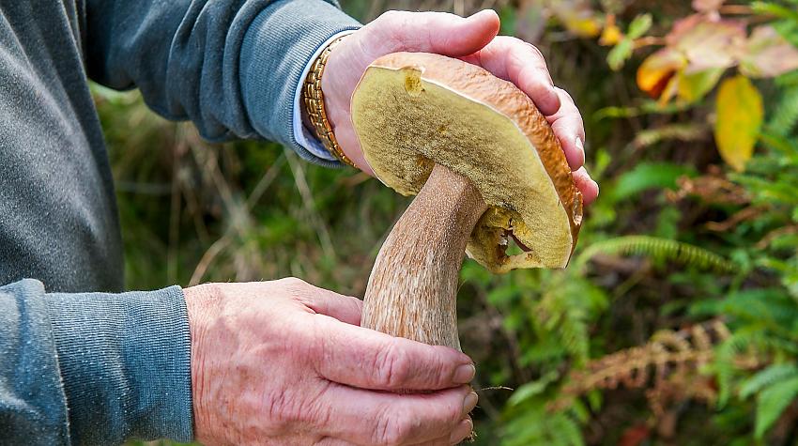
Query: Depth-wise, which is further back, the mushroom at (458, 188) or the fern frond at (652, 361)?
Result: the fern frond
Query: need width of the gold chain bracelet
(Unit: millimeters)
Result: 11 mm
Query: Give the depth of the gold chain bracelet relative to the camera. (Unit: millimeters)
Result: 651 mm
